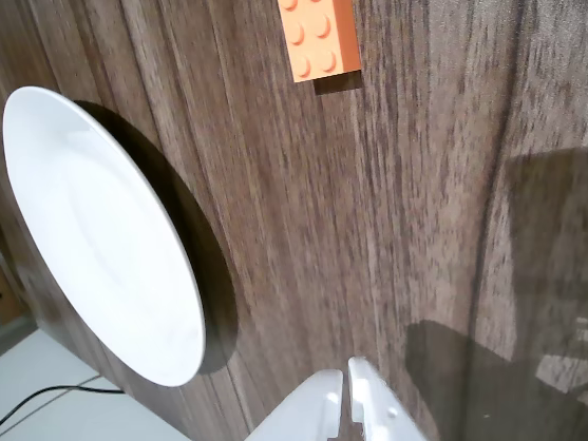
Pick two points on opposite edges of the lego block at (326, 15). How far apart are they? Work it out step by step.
Physical span ≈ 2.0 cm
Edges: (282, 22), (353, 12)
Apparent span = √((353 − 282)² + (22 − 12)²) = 72 px
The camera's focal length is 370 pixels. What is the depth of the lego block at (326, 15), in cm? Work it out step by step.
Depth = focal length × physical span ÷ apparent span = 370 × 2.0 ÷ 72 = 10.3 cm
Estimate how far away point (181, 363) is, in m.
0.221
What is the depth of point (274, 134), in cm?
13.7
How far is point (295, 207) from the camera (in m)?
0.145
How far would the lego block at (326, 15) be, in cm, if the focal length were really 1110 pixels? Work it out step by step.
Depth = focal length × physical span ÷ apparent span = 1110 × 2.0 ÷ 72 = 30.8 cm
